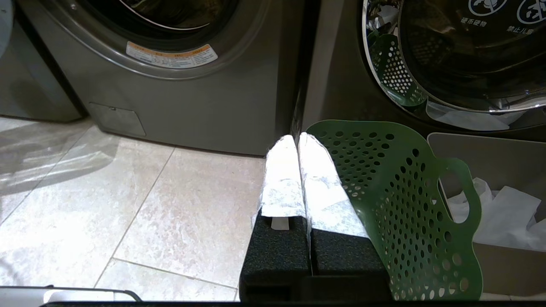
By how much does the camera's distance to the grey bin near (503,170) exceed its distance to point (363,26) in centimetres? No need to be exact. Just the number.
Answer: 17
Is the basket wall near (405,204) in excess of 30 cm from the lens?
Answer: Yes
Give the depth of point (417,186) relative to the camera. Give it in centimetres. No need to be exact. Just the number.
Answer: 60
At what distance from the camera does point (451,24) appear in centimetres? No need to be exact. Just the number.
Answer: 48
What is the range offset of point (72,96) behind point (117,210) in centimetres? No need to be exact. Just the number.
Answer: 14
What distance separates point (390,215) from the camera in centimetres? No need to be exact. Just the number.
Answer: 71
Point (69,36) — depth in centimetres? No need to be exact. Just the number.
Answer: 68
